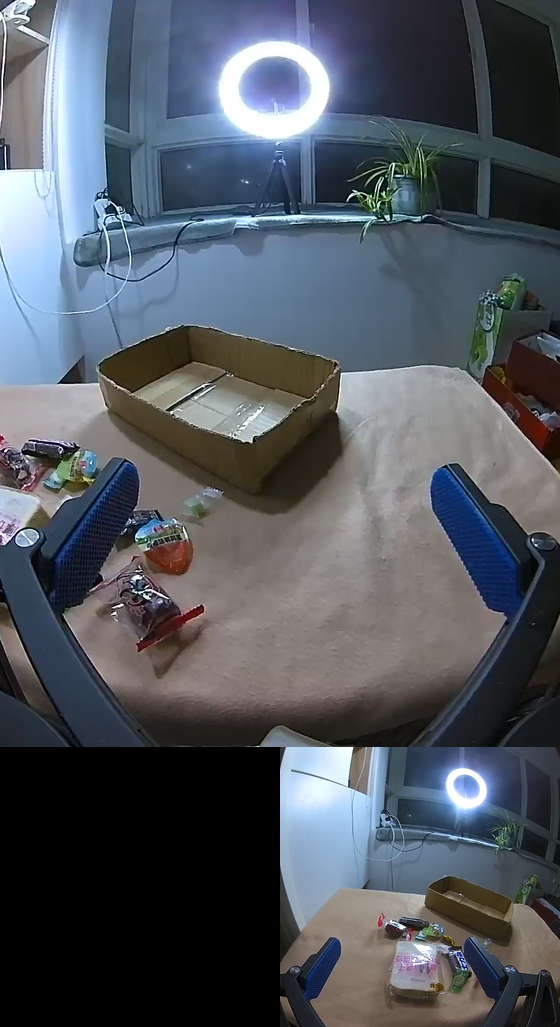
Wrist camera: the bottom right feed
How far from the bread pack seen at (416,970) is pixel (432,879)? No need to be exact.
approx 74cm

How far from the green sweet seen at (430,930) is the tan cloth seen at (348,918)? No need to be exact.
approx 21cm

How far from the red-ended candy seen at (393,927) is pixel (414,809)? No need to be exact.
approx 147cm

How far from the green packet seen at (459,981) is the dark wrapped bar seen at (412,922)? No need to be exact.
approx 18cm

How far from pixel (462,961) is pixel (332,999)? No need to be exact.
approx 24cm

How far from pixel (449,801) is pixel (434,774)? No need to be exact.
approx 36cm

